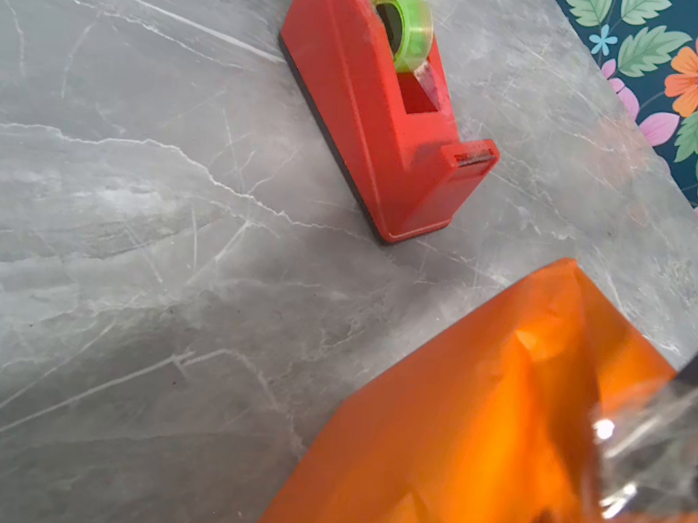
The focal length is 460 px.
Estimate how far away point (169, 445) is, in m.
0.181
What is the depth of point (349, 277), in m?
0.251
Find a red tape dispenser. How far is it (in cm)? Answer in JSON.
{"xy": [360, 44], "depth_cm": 24.5}
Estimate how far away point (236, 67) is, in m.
0.272
